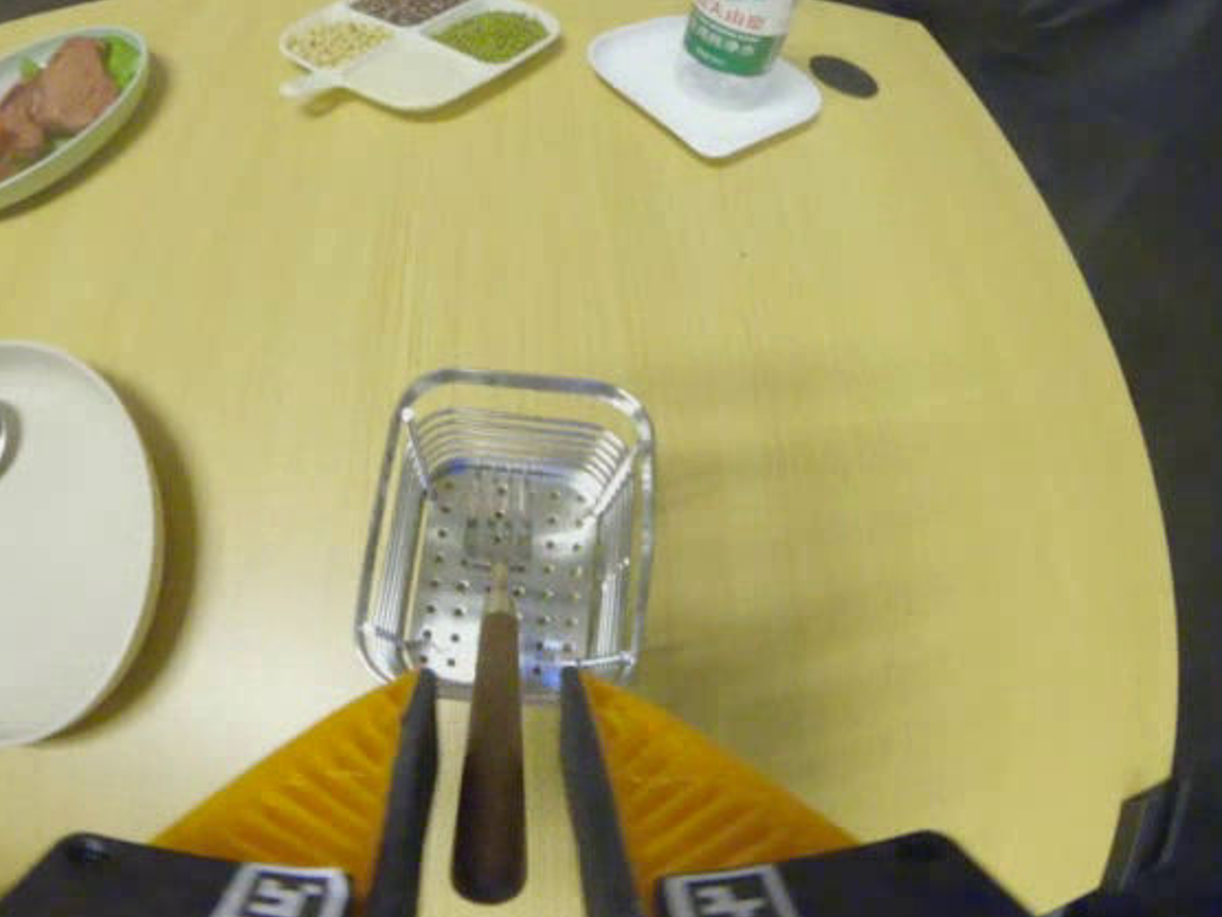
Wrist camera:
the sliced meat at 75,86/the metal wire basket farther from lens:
sliced meat
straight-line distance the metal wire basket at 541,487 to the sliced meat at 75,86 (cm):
45
